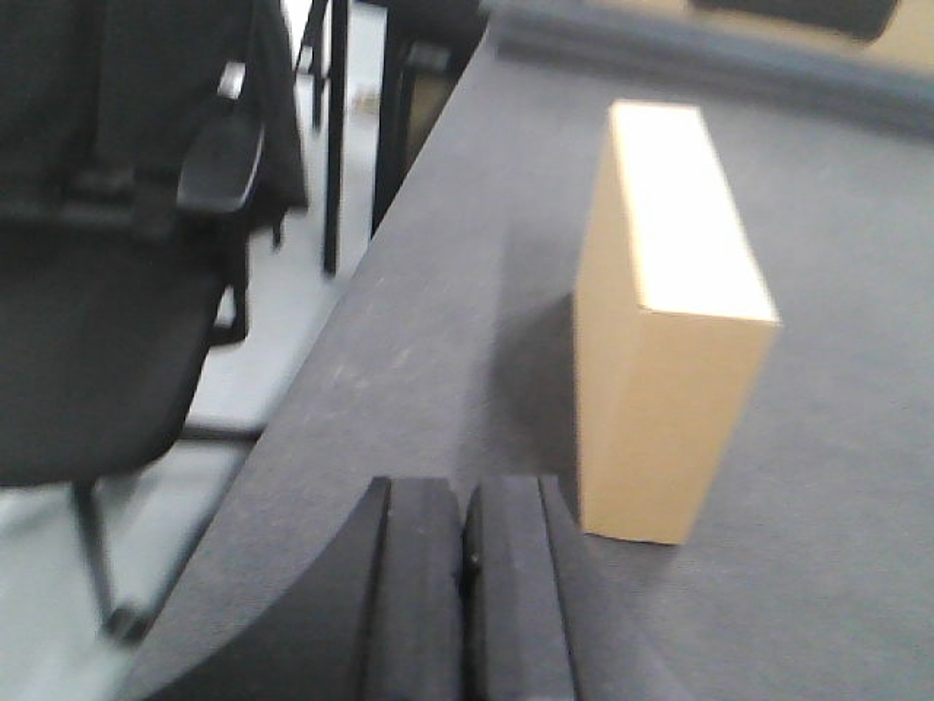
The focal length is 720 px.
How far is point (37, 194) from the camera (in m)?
1.026
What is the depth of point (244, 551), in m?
0.354
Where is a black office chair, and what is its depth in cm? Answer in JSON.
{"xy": [117, 265], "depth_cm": 107.1}
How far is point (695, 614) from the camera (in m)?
0.360
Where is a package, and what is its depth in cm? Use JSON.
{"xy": [663, 314], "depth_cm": 30.9}
